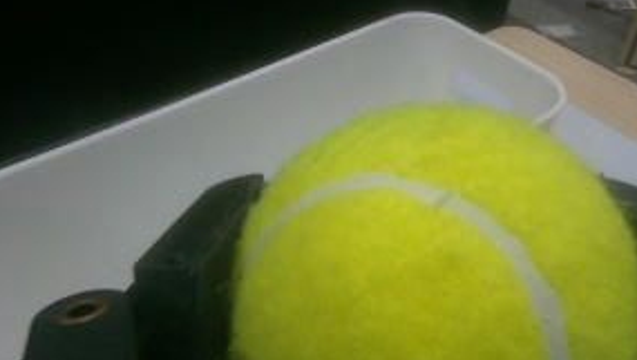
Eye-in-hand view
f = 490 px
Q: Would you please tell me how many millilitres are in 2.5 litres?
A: 2,500 millilitres
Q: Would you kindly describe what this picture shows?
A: A bright yellow-green tennis ball is seen close up in front of a white plastic container, with dark green or black parts beside it.
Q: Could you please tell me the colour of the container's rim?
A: White
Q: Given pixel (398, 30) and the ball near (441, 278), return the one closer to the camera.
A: the ball near (441, 278)
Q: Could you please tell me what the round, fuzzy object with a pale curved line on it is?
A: It is a tennis ball.
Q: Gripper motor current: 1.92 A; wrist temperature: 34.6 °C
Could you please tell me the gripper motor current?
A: 1.92 A
